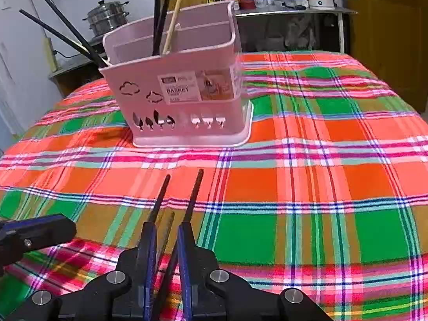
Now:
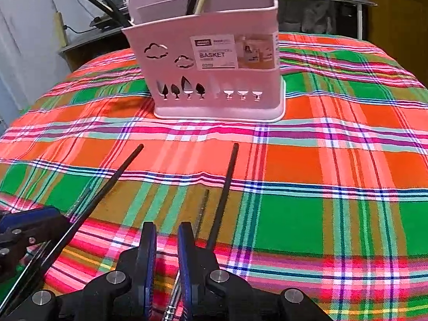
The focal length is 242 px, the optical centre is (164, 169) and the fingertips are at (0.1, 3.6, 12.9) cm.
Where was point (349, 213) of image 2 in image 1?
[302, 227]
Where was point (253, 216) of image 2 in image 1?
[212, 233]
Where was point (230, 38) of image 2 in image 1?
[192, 74]
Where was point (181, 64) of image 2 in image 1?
[152, 99]
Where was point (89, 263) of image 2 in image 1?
[76, 276]
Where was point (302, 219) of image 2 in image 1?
[256, 234]
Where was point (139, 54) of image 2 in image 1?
[115, 91]
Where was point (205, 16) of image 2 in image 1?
[169, 56]
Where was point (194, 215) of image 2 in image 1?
[161, 234]
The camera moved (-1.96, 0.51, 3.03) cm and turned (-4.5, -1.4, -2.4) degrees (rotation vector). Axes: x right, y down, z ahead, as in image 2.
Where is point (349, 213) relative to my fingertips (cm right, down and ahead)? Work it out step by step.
Same point in image 1: (302, 227)
Lens distortion: too large to triangulate
Estimated depth ≈ 12.2 cm
Right of the camera ≈ 12.2 cm
Down from the camera ≈ 2.9 cm
From the fingertips = (right, down, depth) − fingertips = (12.2, 2.9, 12.2) − (0.1, 3.6, 12.9) = (12.1, -0.7, -0.7) cm
Would closing now pinch that exact spot? no
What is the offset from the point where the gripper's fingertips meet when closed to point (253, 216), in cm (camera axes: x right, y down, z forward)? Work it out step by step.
Same point in image 1: (212, 233)
Lens distortion: too large to triangulate
Estimated depth ≈ 14.9 cm
Right of the camera ≈ 5.9 cm
Down from the camera ≈ 3.1 cm
From the fingertips = (right, down, depth) − fingertips = (5.9, 3.1, 14.9) − (0.1, 3.6, 12.9) = (5.8, -0.5, 2.0) cm
Would closing now pinch that exact spot? no
